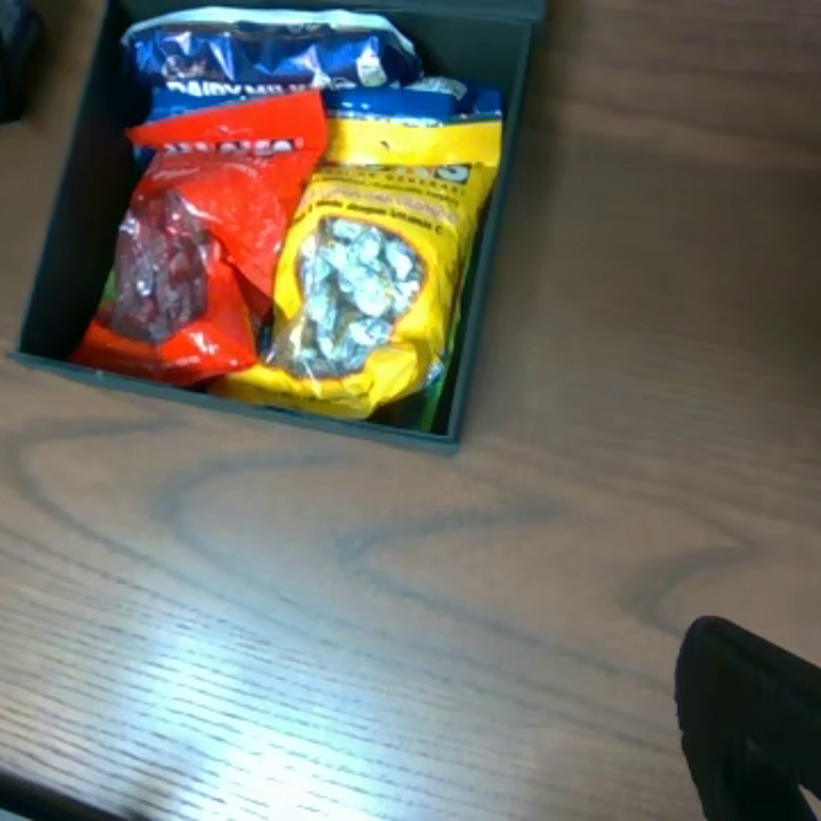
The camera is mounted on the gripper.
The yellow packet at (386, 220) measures three inches across.
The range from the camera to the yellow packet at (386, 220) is thirteen inches.
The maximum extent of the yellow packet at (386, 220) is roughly six inches.
